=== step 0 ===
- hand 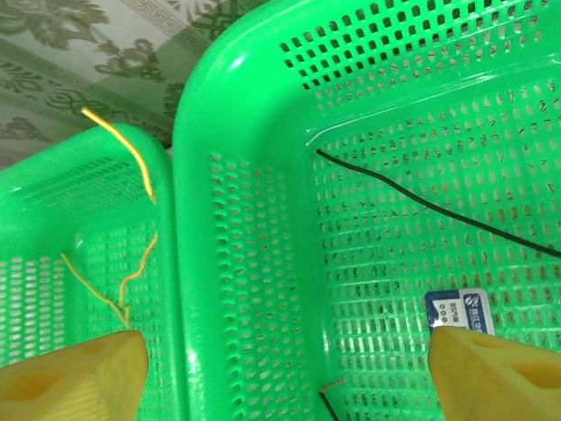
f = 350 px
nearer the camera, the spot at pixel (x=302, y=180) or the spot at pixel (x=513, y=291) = the spot at pixel (x=513, y=291)
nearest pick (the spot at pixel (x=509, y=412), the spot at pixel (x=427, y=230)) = the spot at pixel (x=509, y=412)
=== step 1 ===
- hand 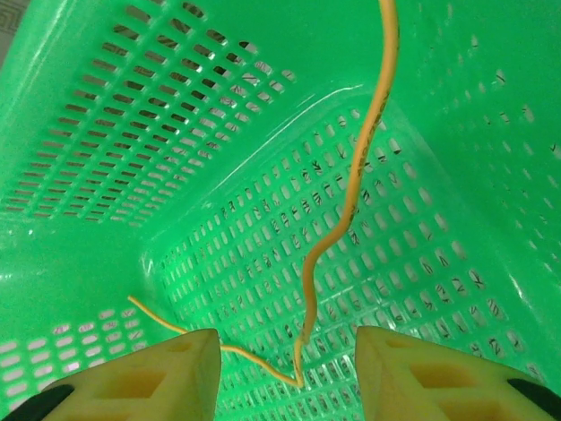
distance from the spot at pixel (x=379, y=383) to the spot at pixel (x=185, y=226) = 0.16 meters
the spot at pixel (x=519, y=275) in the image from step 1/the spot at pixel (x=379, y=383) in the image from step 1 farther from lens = the spot at pixel (x=519, y=275) in the image from step 1
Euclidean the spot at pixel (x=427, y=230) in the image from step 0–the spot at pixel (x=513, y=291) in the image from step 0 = 0.06 meters
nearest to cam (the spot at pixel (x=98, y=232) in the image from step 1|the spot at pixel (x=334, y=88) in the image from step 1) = the spot at pixel (x=334, y=88) in the image from step 1
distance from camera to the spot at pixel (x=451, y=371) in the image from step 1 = 0.07 meters
